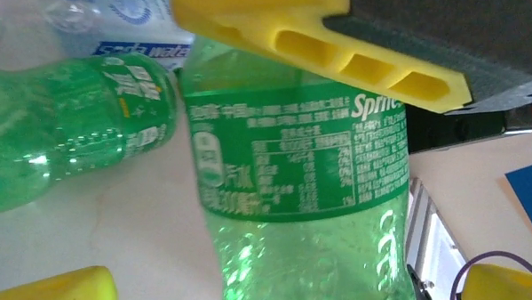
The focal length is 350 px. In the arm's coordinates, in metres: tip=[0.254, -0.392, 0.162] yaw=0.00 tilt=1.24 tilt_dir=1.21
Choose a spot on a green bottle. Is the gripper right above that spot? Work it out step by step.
Green bottle: pixel (301, 158)
Spot straight below the gripper: (288, 283)
Error right in the picture ≈ -0.025 m, ignoring height (the point only appears right of the landing spot because of the viewpoint)
Error up in the picture ≈ 0.015 m
Picture right, in the arm's axes = (cos(yaw), sin(yaw)) = (cos(0.00), sin(0.00)) = (1.000, 0.000)
Picture up, in the arm's axes = (-sin(yaw), cos(yaw)) = (0.000, 1.000)
Move = error right × picture right + error up × picture up = -0.025 × (1.000, 0.000) + 0.015 × (0.000, 1.000) = (-0.025, 0.015) m
Goal = tip + move = (0.254, -0.392) + (-0.025, 0.015) = (0.229, -0.377) m
Length of the move = √((-0.025)² + 0.015²) = 0.029 m
Lined up (within 0.02 m)? 0.029 ≥ 0.02, so no
